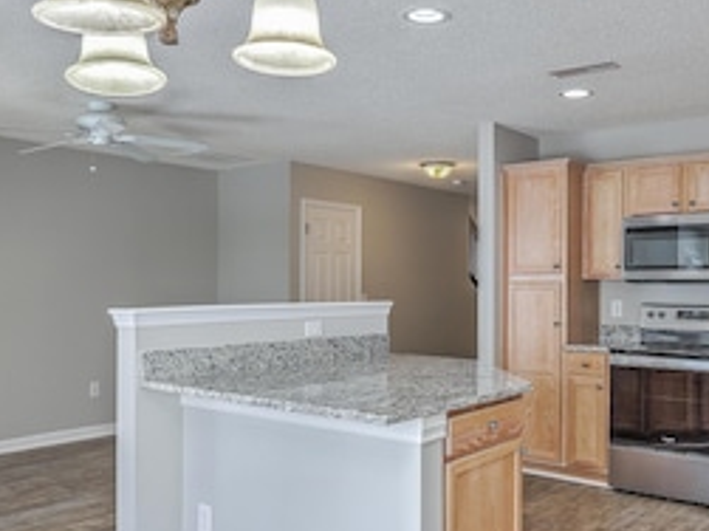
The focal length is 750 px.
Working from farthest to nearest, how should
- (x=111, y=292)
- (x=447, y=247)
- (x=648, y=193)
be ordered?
1. (x=447, y=247)
2. (x=111, y=292)
3. (x=648, y=193)

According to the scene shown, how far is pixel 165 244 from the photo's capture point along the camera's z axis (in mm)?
7164

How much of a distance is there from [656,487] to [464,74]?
2.72 metres

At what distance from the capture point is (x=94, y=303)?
6597mm

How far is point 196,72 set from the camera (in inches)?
166

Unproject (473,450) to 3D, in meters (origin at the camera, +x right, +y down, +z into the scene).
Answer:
(0.43, 0.66, 2.61)

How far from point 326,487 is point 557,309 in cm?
283

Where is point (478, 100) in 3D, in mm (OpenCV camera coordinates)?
(786, -1008, 4626)

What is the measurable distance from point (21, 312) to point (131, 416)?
11.8 feet

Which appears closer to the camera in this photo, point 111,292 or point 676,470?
point 676,470

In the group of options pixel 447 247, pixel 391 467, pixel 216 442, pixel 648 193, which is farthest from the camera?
pixel 447 247

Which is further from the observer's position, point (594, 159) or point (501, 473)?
point (594, 159)

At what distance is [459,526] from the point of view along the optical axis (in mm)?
2550

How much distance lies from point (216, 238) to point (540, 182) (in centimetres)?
369

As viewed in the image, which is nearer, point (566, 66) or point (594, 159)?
point (566, 66)

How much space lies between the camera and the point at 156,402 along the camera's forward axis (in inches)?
121

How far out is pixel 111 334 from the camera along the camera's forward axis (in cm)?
654

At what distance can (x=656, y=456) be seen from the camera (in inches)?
174

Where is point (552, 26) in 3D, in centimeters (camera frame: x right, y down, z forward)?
(88, -104, 329)

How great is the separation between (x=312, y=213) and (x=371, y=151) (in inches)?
42.1

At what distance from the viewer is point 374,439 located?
2.48m

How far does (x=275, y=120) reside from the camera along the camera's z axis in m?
5.36

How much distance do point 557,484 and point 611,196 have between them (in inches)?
77.5
